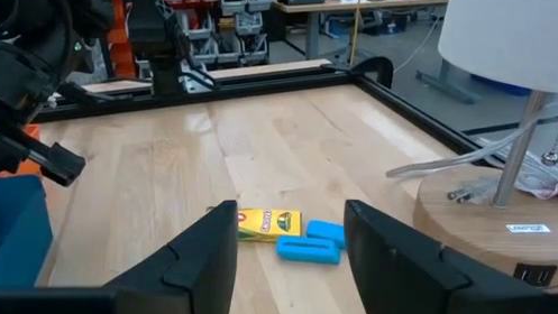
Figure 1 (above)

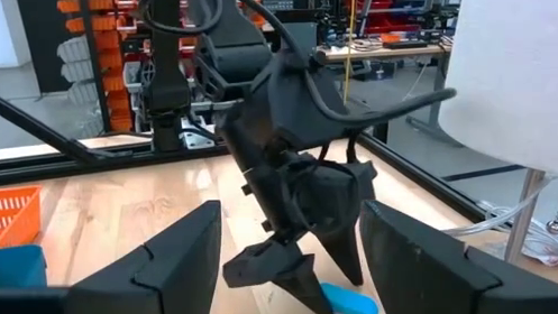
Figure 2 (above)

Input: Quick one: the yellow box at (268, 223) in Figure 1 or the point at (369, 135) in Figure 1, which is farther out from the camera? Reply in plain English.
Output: The point at (369, 135) in Figure 1 is the more distant one.
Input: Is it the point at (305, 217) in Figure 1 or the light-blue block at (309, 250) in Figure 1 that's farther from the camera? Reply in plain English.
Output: I think the point at (305, 217) in Figure 1.
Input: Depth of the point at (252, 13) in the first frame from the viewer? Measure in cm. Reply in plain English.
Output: 222.5 cm or so.
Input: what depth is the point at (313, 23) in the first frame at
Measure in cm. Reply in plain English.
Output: 271.0 cm or so.
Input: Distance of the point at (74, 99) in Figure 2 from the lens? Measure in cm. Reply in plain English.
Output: Close to 252.2 cm.
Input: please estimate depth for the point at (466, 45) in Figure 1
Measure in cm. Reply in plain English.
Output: That's 26.1 cm.
